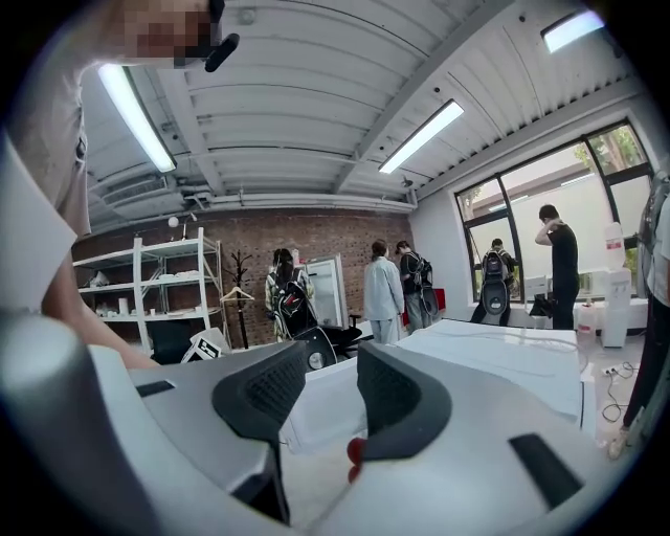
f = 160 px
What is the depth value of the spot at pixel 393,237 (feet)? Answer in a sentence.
The scene depth at the spot at pixel 393,237 is 11.0 ft.
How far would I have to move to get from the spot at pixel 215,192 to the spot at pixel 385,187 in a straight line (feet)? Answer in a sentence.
Between the spot at pixel 215,192 and the spot at pixel 385,187, the distance is 10.3 ft.
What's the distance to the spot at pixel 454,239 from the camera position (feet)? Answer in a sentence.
Relative to the camera, the spot at pixel 454,239 sits at a depth of 8.7 ft.
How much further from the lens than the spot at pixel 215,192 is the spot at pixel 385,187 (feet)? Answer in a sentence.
The front-to-back separation from the spot at pixel 215,192 back to the spot at pixel 385,187 is 3.4 ft.
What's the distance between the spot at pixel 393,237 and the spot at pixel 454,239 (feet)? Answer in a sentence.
In the real scene, the spot at pixel 393,237 and the spot at pixel 454,239 are separated by 4.2 ft, point to point.
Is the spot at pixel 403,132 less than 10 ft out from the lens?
yes
